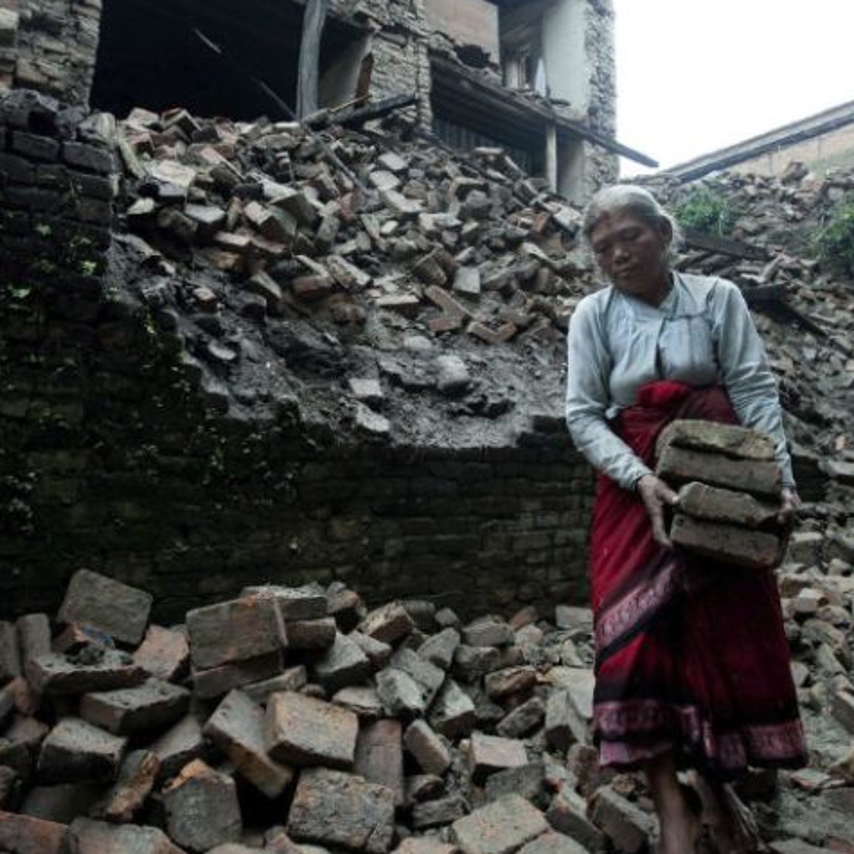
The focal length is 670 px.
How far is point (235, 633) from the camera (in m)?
2.60
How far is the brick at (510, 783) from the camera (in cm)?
250.4
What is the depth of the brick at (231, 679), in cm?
254.3
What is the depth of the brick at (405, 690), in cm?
274.6
